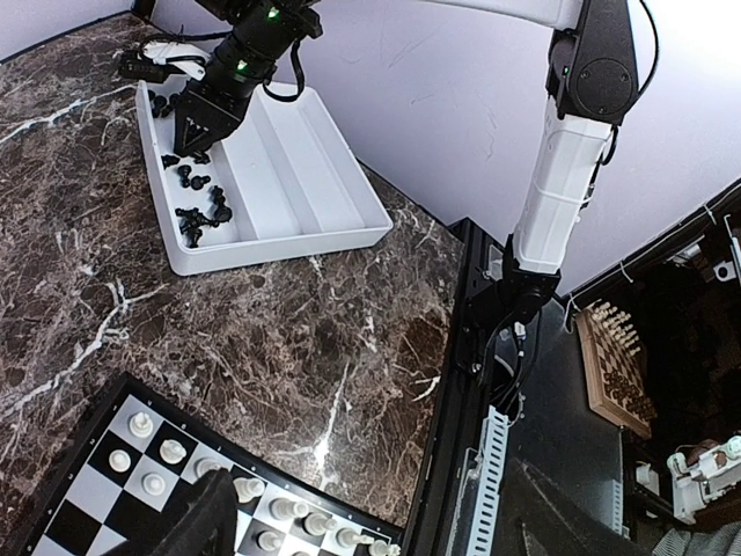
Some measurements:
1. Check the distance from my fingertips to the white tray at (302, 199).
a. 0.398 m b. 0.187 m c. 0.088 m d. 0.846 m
a
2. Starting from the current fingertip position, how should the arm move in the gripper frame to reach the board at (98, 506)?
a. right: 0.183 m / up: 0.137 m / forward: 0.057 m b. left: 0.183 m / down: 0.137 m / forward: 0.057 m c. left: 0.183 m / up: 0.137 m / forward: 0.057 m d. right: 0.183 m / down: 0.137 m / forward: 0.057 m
b
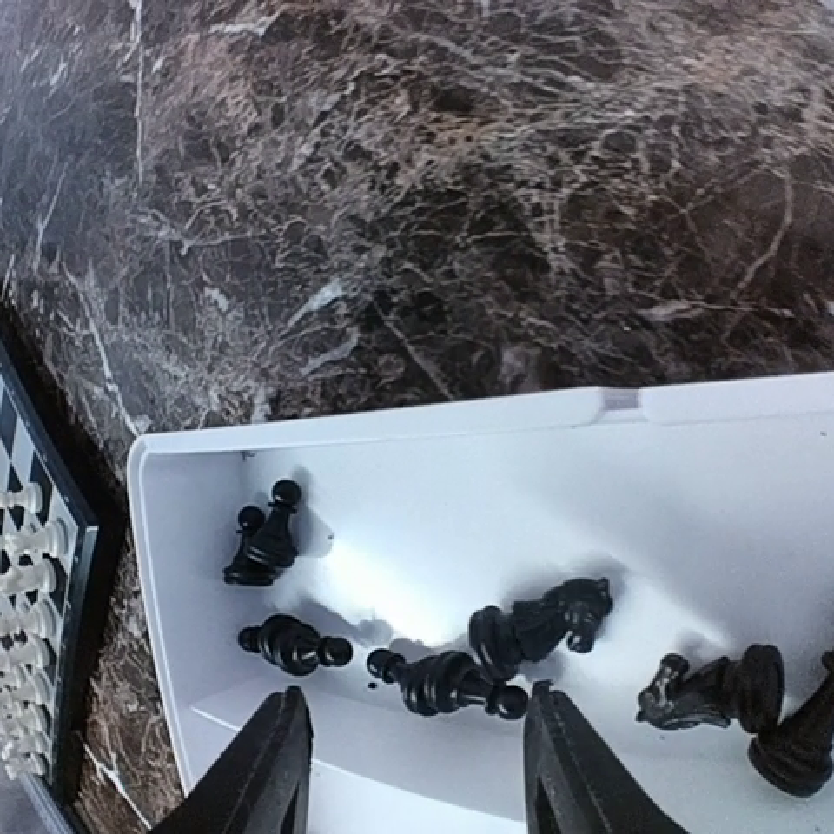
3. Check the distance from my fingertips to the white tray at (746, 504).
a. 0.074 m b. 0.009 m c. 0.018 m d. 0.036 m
a
